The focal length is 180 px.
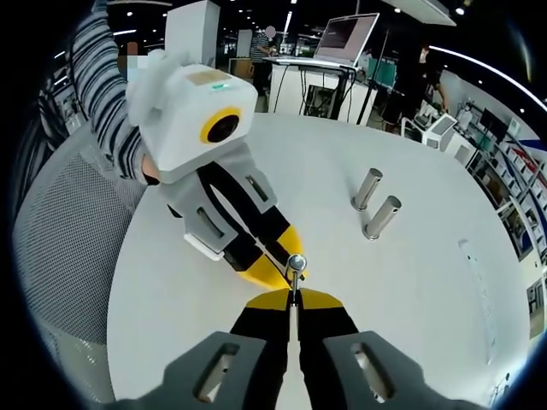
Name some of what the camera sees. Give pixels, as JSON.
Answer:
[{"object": "thin cotter pin", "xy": [292, 284]}]

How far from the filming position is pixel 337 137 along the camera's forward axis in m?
0.40

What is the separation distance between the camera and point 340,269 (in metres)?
0.19

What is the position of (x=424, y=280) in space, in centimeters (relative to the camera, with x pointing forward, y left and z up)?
(18.3, -19.6, -10.0)

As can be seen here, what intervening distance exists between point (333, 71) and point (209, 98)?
0.61 m

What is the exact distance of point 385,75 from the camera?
1.11 metres

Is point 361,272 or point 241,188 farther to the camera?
point 361,272

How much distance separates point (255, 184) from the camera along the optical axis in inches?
5.84

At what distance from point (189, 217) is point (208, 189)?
0.03 metres

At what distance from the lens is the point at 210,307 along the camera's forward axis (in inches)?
5.71

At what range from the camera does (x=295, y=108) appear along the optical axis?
1.77 metres

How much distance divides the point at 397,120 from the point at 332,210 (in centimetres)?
230.0

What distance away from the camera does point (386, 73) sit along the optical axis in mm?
1091

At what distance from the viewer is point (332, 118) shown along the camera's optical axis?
2.428ft

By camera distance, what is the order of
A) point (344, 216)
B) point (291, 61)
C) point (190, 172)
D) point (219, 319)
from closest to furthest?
point (190, 172) < point (219, 319) < point (344, 216) < point (291, 61)

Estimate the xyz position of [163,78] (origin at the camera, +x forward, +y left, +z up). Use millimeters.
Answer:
(60, 64, 70)

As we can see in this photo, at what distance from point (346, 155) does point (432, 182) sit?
26.9 centimetres

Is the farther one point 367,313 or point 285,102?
point 285,102
